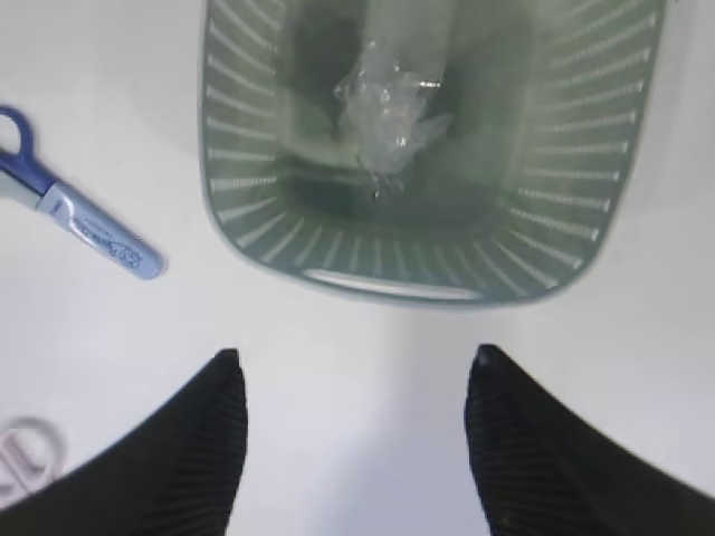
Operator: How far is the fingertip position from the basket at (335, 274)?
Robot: 10.1 cm
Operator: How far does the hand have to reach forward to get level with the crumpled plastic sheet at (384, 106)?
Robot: 18.4 cm
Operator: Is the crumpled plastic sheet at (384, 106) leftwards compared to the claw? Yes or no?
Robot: No
